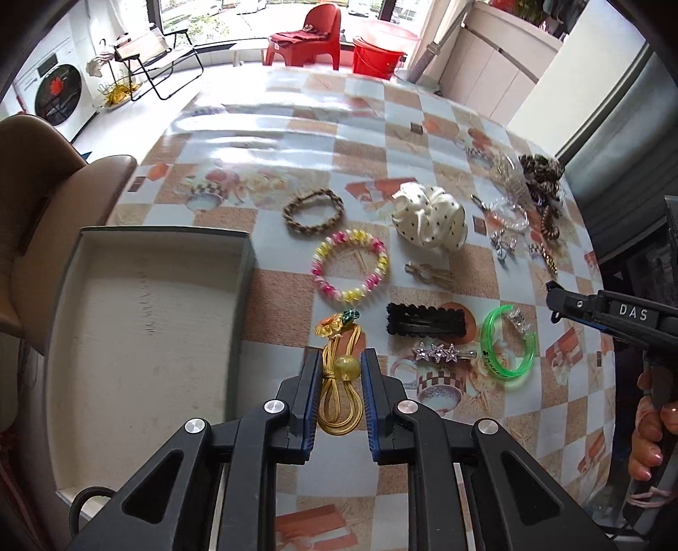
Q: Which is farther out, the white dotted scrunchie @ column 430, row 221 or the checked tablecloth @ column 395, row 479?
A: The white dotted scrunchie.
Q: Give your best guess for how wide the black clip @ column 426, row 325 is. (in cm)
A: About 2.7 cm.
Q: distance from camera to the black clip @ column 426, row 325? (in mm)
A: About 224 mm.
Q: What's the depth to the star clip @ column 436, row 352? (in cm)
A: About 21.6 cm.
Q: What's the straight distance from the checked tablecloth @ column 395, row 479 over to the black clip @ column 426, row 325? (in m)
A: About 0.141 m.
